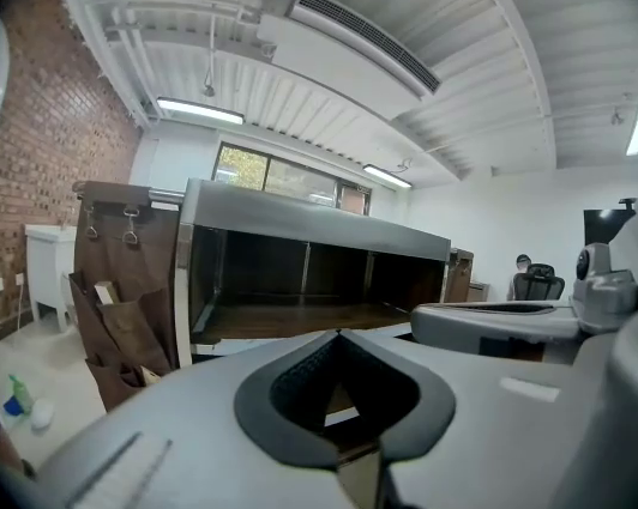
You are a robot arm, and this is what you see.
d_depth(the spot at pixel <257, 159>, the spot at pixel <462, 290>) = 8 feet
3D dist the spot at pixel <230, 204> to the spot at pixel <462, 290> = 3 feet
the spot at pixel <325, 155> depth estimate = 11 feet
range offset the spot at pixel <196, 126> behind the spot at pixel <230, 204> = 7 feet
the spot at pixel <257, 159> to the spot at pixel <325, 155> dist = 4 feet
